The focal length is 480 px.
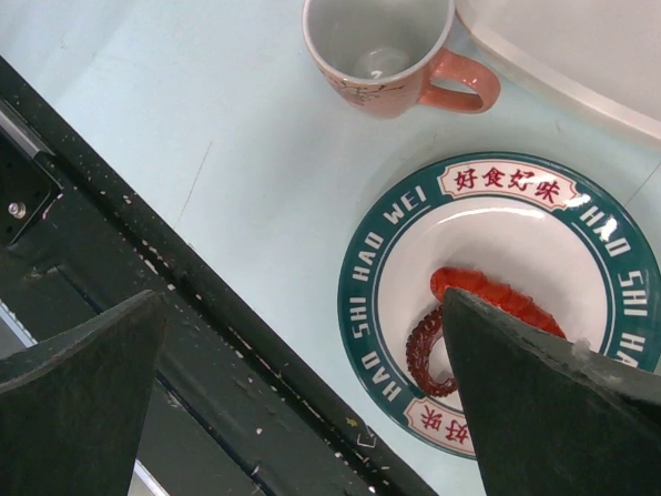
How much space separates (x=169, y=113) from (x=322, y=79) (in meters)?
0.130

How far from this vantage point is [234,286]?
36.8 centimetres

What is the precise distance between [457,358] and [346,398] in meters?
0.228

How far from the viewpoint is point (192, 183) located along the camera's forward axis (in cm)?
37.9

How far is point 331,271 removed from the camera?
35.6 centimetres

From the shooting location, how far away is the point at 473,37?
0.900 feet

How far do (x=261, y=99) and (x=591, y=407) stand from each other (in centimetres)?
34.3

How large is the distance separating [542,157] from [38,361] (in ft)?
1.087

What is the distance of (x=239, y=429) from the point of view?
13.99 inches

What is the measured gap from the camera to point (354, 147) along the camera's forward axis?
0.359 metres

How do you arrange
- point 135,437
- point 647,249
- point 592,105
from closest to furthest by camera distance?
point 135,437
point 592,105
point 647,249

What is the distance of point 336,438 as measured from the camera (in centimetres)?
35.2

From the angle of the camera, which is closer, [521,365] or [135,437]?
[521,365]

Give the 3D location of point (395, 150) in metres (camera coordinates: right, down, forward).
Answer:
(0.047, -0.072, 0.353)

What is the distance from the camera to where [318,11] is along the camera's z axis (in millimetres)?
273

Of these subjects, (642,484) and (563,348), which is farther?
(563,348)

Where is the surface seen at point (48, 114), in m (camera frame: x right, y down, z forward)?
(-0.254, -0.120, 0.411)

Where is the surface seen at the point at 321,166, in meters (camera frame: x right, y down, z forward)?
(-0.008, -0.061, 0.362)

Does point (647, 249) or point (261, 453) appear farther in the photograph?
point (261, 453)

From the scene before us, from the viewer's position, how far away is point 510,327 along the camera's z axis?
110 mm

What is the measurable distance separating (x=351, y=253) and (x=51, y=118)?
0.983 ft

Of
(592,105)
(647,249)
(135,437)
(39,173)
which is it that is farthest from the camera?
(39,173)

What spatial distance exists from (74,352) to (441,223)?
0.279 metres
